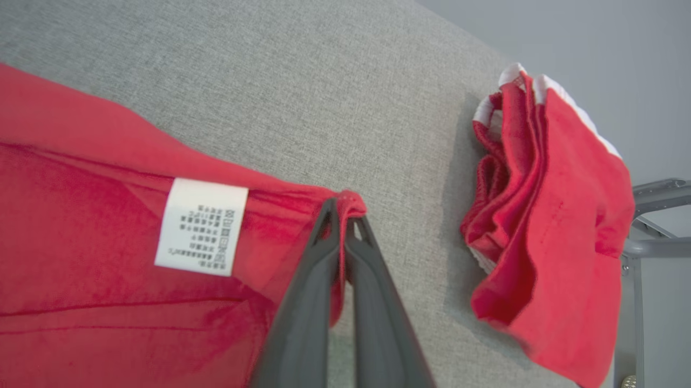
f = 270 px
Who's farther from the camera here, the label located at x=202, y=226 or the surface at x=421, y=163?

The surface at x=421, y=163.

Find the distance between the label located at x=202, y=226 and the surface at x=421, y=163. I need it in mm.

135 mm.

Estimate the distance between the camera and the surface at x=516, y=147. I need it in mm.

143 mm.

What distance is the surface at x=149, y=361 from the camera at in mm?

93 mm.

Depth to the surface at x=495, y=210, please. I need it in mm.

137 mm.

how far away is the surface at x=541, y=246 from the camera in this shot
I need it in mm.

124 mm.

